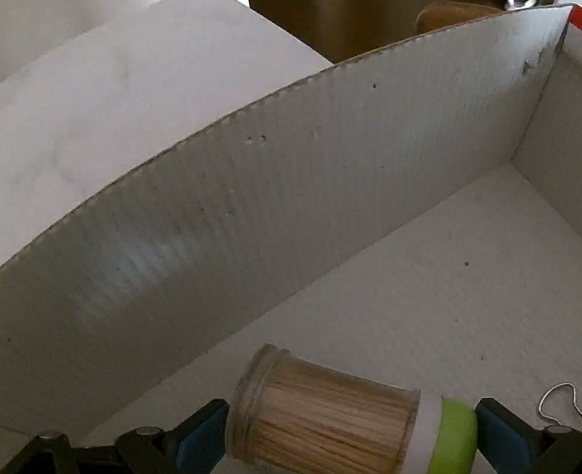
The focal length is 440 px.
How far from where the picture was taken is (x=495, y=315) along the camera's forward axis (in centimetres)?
18.1

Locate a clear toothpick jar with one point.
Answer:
(334, 440)

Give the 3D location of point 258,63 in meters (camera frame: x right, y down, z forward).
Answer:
(-0.025, -0.119, 0.288)

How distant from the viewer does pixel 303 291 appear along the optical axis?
19.7 centimetres

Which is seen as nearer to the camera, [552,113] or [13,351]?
[13,351]

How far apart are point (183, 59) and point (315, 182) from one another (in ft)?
0.689

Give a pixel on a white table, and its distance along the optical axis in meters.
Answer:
[32,128], 0.288 meters

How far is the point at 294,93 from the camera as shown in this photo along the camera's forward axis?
0.114 m

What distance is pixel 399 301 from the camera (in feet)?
0.622

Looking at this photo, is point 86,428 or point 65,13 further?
point 65,13

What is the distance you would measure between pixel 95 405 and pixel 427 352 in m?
0.142

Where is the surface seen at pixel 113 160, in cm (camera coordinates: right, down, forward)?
(-11.0, -4.9, 25.7)

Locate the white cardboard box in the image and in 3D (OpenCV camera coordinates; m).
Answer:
(240,212), at (-0.016, -0.008, 0.136)

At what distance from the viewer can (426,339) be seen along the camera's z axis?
0.589 feet

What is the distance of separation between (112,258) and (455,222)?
159 mm

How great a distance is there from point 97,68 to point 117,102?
6.0 cm

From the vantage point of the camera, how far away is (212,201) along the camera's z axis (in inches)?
4.92

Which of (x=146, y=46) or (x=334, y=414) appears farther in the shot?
(x=146, y=46)

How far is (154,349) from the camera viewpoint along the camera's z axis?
0.529 ft

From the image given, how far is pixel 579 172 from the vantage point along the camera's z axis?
178 mm
